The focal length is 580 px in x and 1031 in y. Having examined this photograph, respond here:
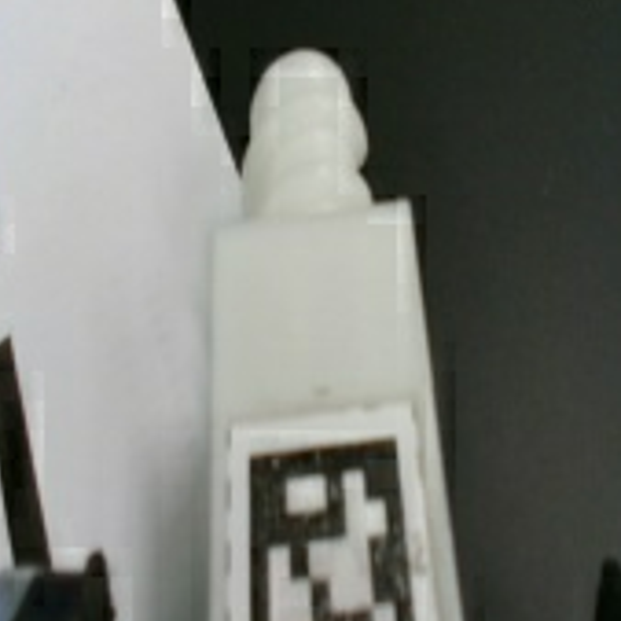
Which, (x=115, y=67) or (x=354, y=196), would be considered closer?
(x=354, y=196)

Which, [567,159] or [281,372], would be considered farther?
[567,159]

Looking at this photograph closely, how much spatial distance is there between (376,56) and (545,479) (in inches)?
2.69

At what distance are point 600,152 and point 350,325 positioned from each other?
0.256 ft

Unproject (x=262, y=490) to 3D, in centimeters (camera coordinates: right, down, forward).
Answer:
(-0.6, 1.3, 7.7)

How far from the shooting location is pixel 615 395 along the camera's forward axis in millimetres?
111

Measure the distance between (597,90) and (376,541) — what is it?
0.097 meters

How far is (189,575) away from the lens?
102 millimetres

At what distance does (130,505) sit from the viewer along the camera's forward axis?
106mm

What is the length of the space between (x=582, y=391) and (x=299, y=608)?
68 millimetres

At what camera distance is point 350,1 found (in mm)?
148

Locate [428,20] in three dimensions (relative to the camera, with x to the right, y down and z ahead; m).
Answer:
(0.029, -0.041, 0.145)

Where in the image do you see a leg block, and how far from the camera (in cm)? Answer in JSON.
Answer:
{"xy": [328, 343], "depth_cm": 8.3}

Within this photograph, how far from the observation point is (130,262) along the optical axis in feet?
0.402

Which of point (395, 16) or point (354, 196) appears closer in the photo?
point (354, 196)

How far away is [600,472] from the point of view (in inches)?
4.20

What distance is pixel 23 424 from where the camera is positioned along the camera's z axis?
11.1 cm

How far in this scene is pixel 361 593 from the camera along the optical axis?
7.2cm
